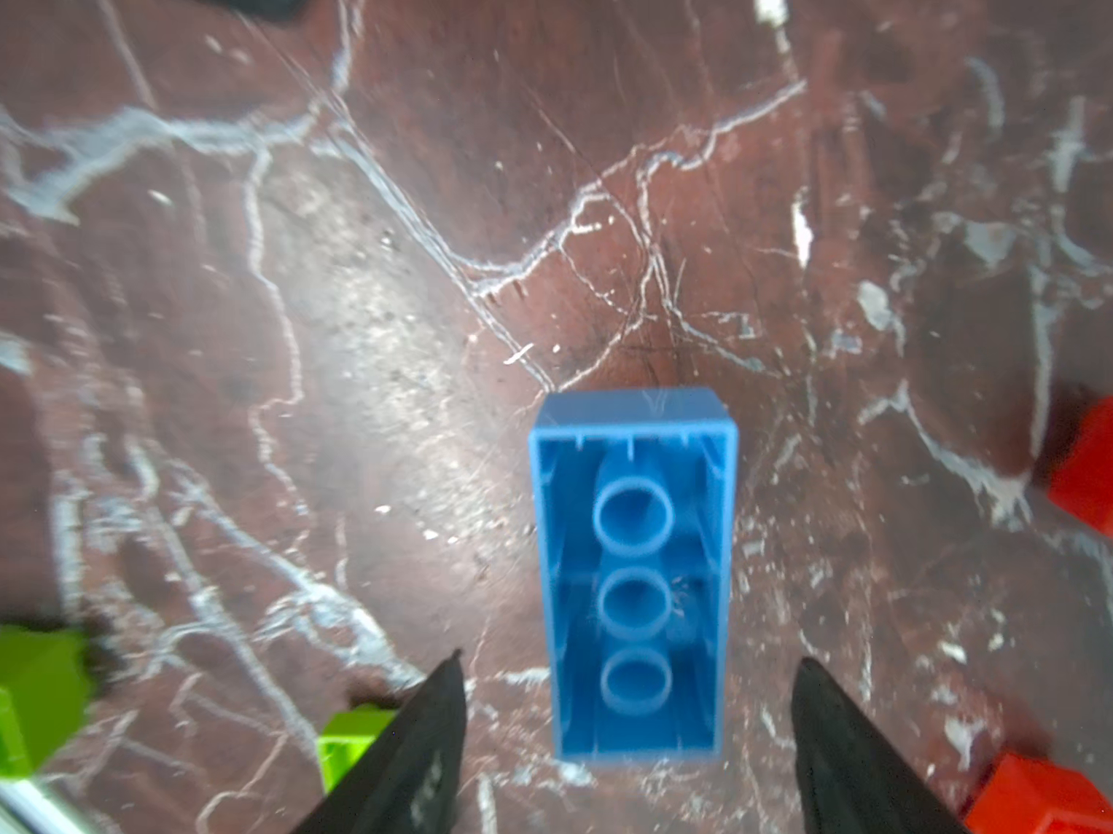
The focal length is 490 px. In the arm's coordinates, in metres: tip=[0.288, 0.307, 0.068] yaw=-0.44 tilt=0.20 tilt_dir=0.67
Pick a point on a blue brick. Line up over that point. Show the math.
Blue brick: pixel (635, 572)
Where the gripper would land: (629, 681)
Gap right in the image ≈ 0.000 m
Gap up in the image ≈ 0.025 m
Image right, in the arm's axes = (cos(yaw), sin(yaw)) = (cos(-0.44), sin(-0.44)) = (0.905, -0.426)
Image up, in the arm's axes = (-sin(yaw), cos(yaw)) = (0.426, 0.905)
Move = gap right · image right + gap up · image up = 0.000 · (0.905, -0.426) + 0.025 · (0.426, 0.905) = (0.011, 0.023) m
New position = tip + move = (0.288, 0.307) + (0.011, 0.023) = (0.299, 0.330) m
Distance to move = √(0.011² + 0.023²) = 0.025 m
Lined up before moving (within 0.02 m)? 0.025 ≥ 0.02, so no
